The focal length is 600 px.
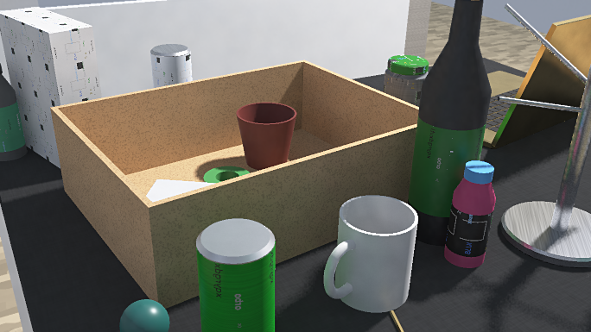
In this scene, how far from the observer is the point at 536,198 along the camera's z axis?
82.3cm

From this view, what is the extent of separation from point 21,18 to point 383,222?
0.566 metres

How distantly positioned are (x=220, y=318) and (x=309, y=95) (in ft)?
1.769

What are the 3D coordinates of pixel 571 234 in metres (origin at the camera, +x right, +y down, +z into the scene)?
(0.332, 0.083, 0.716)

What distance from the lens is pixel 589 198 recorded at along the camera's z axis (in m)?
0.826

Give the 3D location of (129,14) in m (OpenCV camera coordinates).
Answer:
(-0.358, -0.327, 1.303)

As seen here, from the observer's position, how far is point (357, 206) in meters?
0.631

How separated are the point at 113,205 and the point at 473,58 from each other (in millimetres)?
411

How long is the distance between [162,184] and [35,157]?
270mm

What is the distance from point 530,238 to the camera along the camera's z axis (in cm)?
70.8

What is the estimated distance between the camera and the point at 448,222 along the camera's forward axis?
682 millimetres

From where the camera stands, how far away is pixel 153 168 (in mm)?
875

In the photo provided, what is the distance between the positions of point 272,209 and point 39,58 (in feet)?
1.322

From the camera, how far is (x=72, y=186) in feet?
2.542

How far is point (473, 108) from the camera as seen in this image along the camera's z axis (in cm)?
63.8

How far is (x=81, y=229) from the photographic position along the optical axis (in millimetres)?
732

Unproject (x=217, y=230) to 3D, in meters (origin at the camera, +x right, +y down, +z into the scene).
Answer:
(-0.066, 0.055, 0.512)

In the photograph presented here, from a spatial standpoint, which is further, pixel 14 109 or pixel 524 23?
pixel 14 109

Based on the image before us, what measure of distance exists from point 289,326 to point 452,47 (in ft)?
1.095
